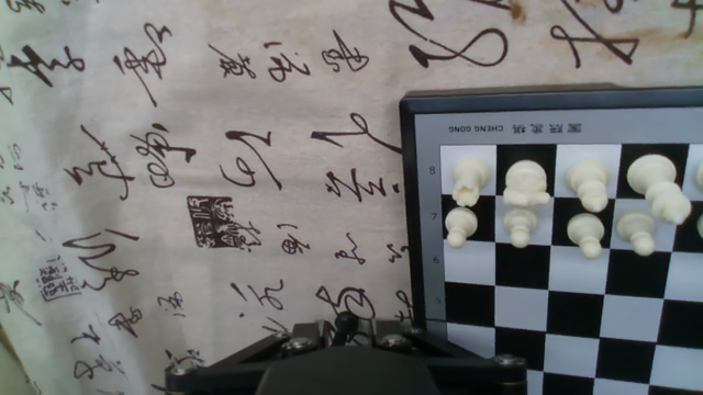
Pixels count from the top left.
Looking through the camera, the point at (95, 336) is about 348 mm away.
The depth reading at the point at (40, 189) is 274 mm.
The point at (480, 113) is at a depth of 197 mm.
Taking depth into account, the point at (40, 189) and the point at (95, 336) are 127 mm apart.
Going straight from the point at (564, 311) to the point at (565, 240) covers 36 mm.
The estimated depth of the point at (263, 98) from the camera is 235 mm.
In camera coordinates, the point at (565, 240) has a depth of 208 mm.
